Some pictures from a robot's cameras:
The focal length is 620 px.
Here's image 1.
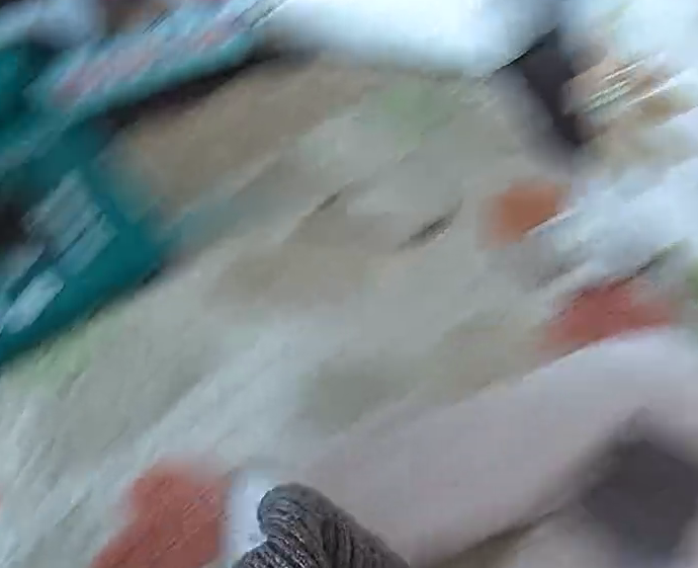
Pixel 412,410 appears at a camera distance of 35.0cm.
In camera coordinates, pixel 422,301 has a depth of 42.7cm.
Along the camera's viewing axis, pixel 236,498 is 31.1cm out.
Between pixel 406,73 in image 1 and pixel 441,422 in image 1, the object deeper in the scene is pixel 406,73 in image 1.
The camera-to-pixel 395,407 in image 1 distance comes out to 35.3cm.
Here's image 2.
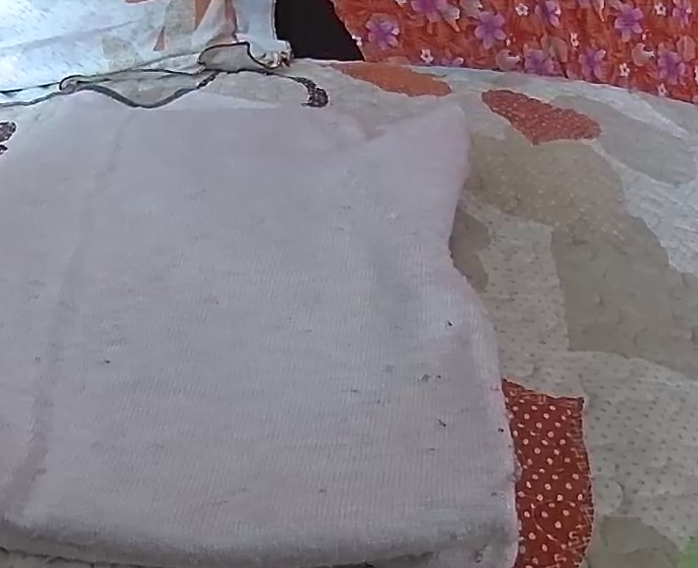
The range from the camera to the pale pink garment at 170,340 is 17.6cm.
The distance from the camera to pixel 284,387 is 17.0cm.
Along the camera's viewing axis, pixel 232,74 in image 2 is 45.7cm out.
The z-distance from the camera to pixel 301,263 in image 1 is 46.3cm.
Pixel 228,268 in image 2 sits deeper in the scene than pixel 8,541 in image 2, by 5.7cm.
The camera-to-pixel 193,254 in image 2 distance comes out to 20.2cm.
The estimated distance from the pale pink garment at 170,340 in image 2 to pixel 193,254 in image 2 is 3.6cm.
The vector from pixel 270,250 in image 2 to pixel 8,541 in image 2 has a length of 12.3cm.
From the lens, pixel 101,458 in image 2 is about 14.8cm away.
